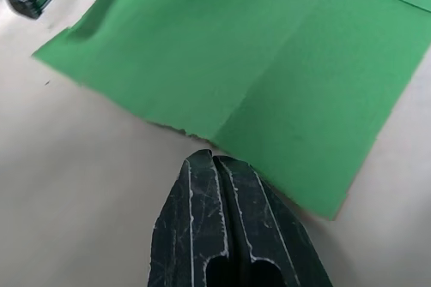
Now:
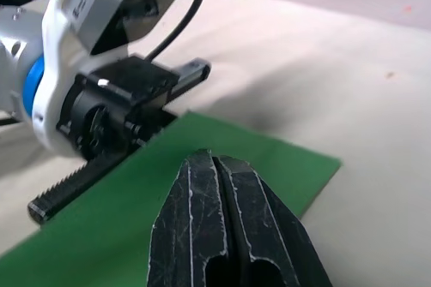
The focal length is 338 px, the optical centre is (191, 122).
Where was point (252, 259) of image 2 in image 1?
on the gripper
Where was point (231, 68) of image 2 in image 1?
out of view
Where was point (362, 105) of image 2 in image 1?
out of view
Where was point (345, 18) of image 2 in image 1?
out of view
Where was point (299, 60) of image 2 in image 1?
out of view
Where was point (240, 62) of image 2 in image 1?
out of view
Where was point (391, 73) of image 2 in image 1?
out of view
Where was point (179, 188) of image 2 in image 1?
on the gripper
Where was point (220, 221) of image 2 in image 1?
on the gripper
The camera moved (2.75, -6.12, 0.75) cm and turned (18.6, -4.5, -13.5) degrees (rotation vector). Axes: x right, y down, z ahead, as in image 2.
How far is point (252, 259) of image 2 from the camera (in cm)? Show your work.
Same point in image 1: it moves with the camera, so can't triangulate
Depth ≈ 5.8 cm
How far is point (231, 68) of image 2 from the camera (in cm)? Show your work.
Same point in image 1: out of view, so can't triangulate
Depth ≈ 24.0 cm
